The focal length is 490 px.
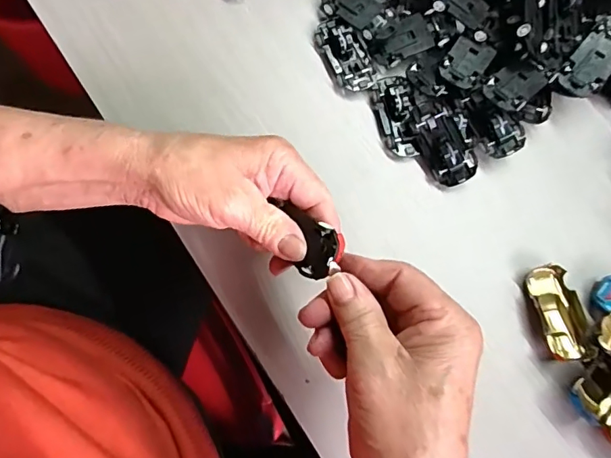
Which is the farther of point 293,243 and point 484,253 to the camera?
point 484,253

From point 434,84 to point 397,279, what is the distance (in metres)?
0.184

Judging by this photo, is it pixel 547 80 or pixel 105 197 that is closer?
pixel 105 197

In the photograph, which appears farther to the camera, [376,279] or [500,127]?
[500,127]

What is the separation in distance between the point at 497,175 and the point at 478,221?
1.51 inches

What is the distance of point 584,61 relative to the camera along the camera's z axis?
379 millimetres

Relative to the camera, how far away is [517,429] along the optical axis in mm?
345

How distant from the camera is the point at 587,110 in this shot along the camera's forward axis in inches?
15.91

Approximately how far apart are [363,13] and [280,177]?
0.603 feet

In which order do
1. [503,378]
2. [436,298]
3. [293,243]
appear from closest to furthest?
[436,298]
[293,243]
[503,378]

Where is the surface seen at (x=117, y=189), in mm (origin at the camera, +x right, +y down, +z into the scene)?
(-112, -24, 284)

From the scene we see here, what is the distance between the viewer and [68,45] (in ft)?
1.187

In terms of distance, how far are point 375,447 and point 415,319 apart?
6.1cm

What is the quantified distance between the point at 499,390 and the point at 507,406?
1.1cm

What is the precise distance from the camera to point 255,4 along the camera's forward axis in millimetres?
389

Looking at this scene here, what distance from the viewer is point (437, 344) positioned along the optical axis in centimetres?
23.4

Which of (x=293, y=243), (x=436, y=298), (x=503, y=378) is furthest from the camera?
(x=503, y=378)

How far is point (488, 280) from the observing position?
1.201ft

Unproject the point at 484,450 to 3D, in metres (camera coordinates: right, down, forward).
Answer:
(0.116, 0.144, 0.337)

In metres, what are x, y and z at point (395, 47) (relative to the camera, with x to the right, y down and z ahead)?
(0.069, -0.141, 0.384)

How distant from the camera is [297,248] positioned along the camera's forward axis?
0.912 feet

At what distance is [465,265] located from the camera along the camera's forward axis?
1.203ft

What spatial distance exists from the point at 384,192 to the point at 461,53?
0.395 ft
